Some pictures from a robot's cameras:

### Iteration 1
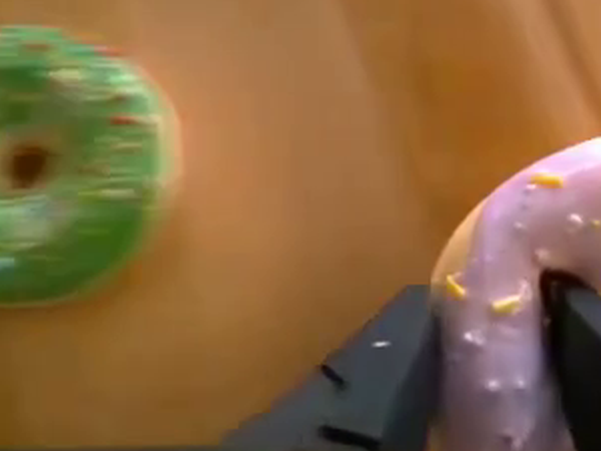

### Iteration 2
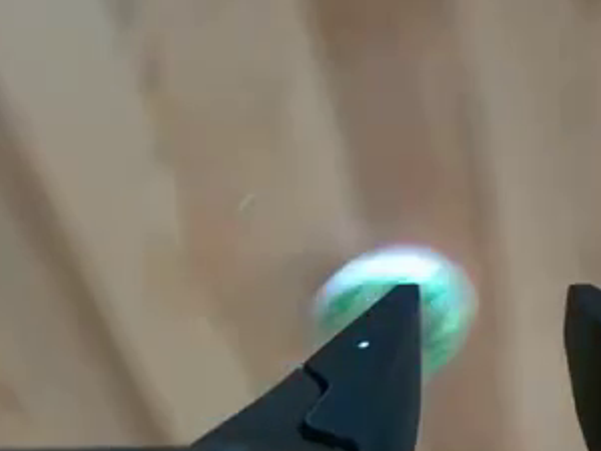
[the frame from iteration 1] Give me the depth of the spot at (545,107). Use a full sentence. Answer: As far as I can tell, the spot at (545,107) is 135 mm from the camera.
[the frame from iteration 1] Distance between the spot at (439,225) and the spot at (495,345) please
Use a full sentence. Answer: The straight-line distance between the spot at (439,225) and the spot at (495,345) is 42 mm.
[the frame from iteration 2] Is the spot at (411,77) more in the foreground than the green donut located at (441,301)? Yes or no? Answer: yes
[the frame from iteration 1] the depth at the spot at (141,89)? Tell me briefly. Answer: The depth of the spot at (141,89) is 125 mm.
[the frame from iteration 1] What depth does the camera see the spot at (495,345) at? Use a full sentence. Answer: The image puts the spot at (495,345) at a depth of 92 mm.
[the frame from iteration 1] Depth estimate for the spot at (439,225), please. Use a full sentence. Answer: The image puts the spot at (439,225) at a depth of 130 mm.
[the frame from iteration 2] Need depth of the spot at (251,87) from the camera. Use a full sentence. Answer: The spot at (251,87) has a depth from the camera of 203 mm.
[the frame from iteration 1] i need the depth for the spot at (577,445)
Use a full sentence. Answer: In camera coordinates, the spot at (577,445) has a depth of 87 mm.
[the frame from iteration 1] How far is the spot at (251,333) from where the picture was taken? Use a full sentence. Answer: Seen from the camera, the spot at (251,333) lies at a depth of 128 mm.
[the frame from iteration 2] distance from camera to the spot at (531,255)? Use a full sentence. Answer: The distance between the camera and the spot at (531,255) comes out to 226 mm.
